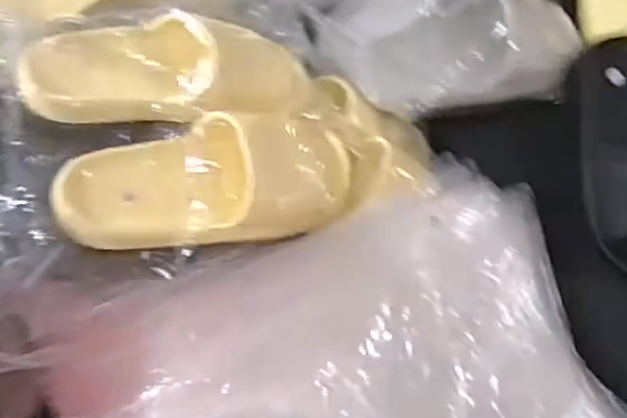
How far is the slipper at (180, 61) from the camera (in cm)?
57.6
